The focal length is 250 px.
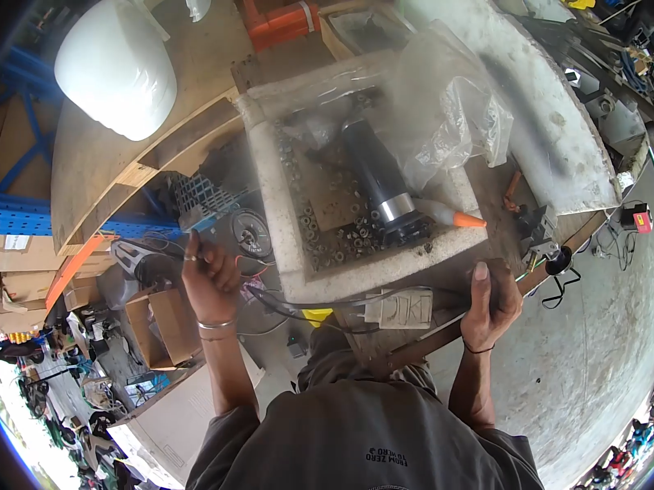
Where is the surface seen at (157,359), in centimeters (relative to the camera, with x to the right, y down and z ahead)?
(-117.9, 78.4, 131.5)

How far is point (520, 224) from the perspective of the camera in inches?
10.35

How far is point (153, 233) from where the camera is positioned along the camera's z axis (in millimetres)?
1181

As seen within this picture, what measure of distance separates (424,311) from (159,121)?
1.904ft

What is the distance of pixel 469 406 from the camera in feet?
0.995

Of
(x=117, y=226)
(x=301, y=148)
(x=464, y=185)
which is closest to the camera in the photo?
(x=464, y=185)

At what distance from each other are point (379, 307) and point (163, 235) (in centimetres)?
142.2

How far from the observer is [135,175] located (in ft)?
1.526

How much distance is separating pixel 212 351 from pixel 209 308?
0.072 meters

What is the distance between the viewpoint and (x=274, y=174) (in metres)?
0.227

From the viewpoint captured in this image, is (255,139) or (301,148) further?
(301,148)

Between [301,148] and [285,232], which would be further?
[301,148]

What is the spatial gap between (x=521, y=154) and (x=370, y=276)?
29.2cm

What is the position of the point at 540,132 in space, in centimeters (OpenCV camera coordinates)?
(26.6, -14.3, 20.6)

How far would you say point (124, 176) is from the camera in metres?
0.438

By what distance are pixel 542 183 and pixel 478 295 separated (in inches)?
7.83

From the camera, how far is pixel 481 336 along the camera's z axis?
237 mm

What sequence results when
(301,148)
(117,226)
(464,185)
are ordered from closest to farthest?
(464,185), (301,148), (117,226)

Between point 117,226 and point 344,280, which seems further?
point 117,226

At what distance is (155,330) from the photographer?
1.290m

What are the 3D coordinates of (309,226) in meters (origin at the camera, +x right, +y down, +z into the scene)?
(-0.019, -0.021, 0.282)

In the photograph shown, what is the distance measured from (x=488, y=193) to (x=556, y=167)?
0.364 ft

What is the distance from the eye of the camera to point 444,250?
214 millimetres
